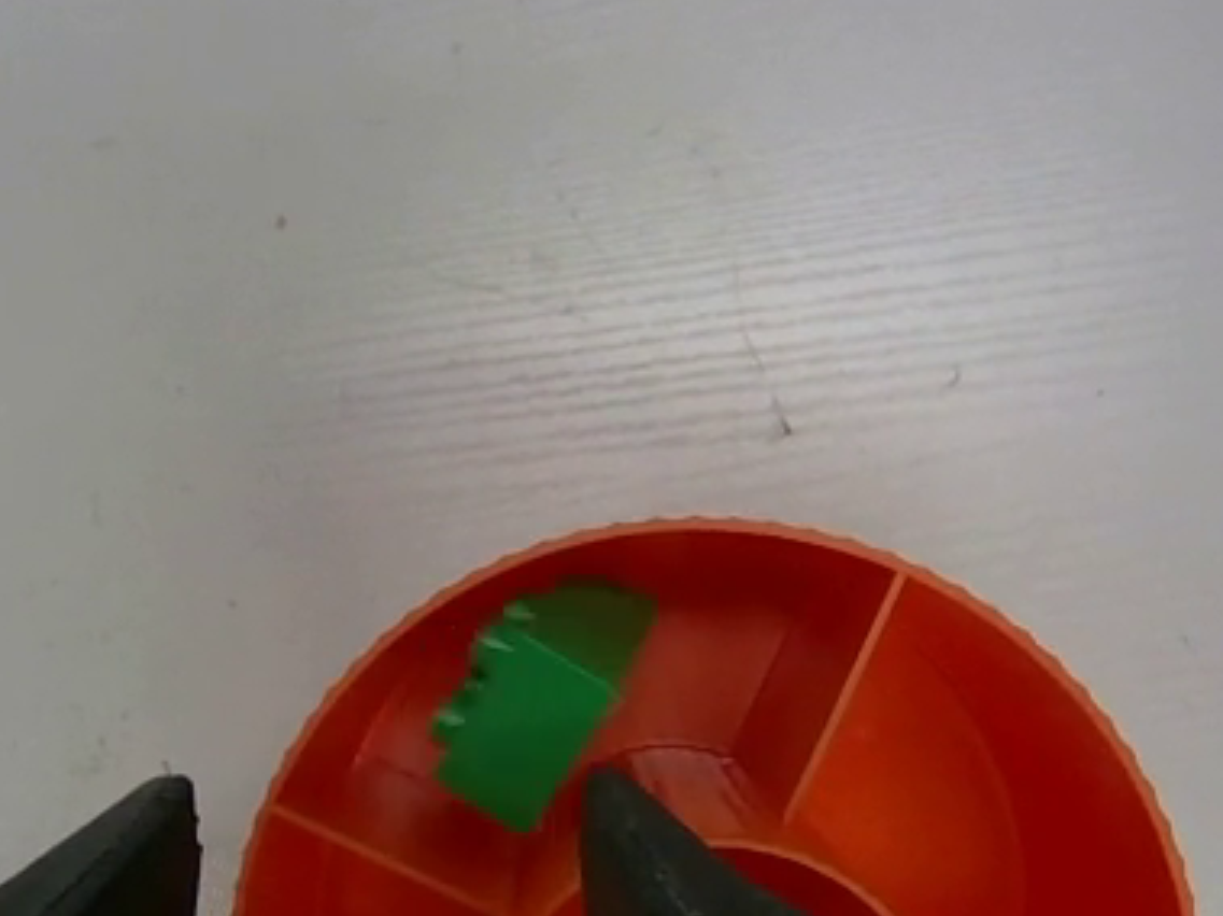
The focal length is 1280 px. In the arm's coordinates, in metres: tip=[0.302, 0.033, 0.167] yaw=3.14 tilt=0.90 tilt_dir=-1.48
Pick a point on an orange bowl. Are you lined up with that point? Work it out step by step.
Orange bowl: pixel (1008, 820)
Where the gripper would land if lowered vertically: (456, 753)
Gap right in the picture ≈ 0.103 m
Gap up in the picture ≈ -0.017 m
Picture right, in the arm's axes = (cos(yaw), sin(yaw)) = (cos(3.14), sin(3.14)) = (-1.000, 0.002)
Picture up, in the arm's axes = (-sin(yaw), cos(yaw)) = (-0.002, -1.000)
Move = gap right * picture right + gap up * picture up = 0.103 * (-1.000, 0.002) + (-0.017) * (-0.002, -1.000) = (-0.103, 0.017) m
New position = tip + move = (0.302, 0.033) + (-0.103, 0.017) = (0.199, 0.050) m
Distance to move = sqrt((-0.103)^2 + 0.017^2) = 0.104 m
Lined up (within 0.02 m)? 0.104 >= 0.02, so no
